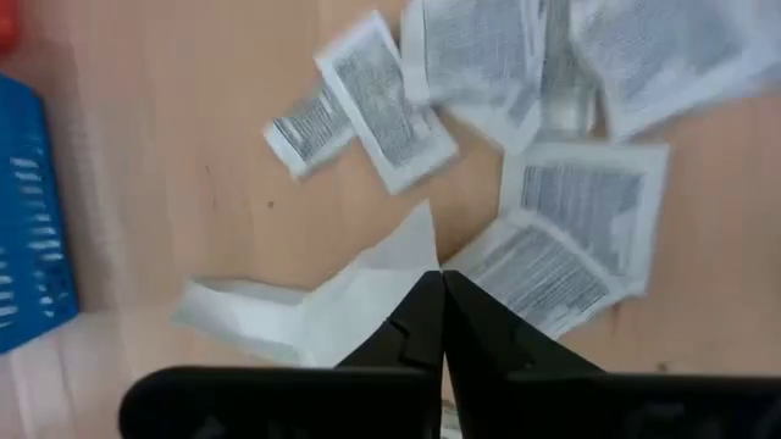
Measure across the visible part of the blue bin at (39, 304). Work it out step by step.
Actual size: about 12.1 cm
Edges: (39, 98), (39, 334)
Apparent size = 334 - 98 = 236 px
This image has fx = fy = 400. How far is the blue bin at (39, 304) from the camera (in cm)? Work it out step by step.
Distance from the camera = focal length * actual size / apparent size = 400 * 12.1 / 236 = 20.5 cm
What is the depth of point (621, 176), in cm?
12.1
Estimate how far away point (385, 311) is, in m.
0.157
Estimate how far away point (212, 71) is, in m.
0.171
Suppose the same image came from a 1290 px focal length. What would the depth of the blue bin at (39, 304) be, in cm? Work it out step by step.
Distance from the camera = focal length * actual size / apparent size = 1290 * 12.1 / 236 = 66.1 cm
